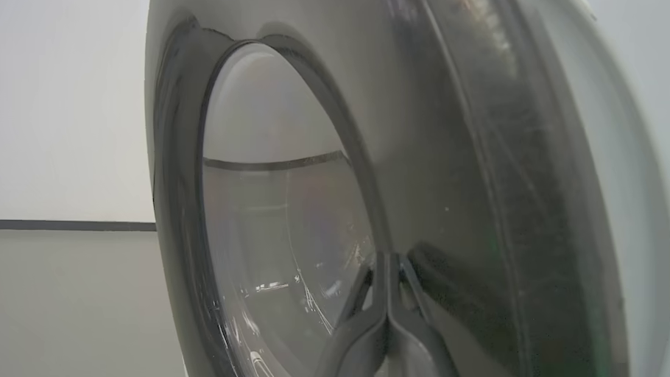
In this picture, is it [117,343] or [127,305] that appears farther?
[127,305]

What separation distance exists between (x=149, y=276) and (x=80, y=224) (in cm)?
52.5

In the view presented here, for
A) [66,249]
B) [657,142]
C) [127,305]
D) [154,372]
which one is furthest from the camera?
[66,249]

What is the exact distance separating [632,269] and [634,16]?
9.3cm

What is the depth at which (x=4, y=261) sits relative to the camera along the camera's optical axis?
1176mm

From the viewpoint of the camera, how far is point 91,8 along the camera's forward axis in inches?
44.72

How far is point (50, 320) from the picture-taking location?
90.4 centimetres

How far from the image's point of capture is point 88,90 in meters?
1.263

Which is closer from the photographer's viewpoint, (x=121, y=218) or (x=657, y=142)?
(x=657, y=142)

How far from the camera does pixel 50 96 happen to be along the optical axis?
123.7cm

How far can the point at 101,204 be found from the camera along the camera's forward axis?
1405 mm

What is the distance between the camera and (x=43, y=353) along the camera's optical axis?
788 mm

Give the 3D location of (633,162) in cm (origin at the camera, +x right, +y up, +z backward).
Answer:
(11.2, 1.0, -12.4)

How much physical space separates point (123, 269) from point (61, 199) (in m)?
0.461

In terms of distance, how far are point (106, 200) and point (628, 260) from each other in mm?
1588

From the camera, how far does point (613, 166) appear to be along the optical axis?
0.417 ft

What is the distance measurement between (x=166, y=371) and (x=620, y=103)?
2.843 ft

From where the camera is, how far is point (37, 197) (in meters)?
1.360

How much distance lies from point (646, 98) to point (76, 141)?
5.178 feet

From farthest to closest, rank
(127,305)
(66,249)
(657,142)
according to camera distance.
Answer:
(66,249) → (127,305) → (657,142)

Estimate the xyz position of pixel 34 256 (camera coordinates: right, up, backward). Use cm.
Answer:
(-96.1, -21.9, -122.8)

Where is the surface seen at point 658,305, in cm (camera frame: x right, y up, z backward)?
(12.5, -4.6, -12.4)
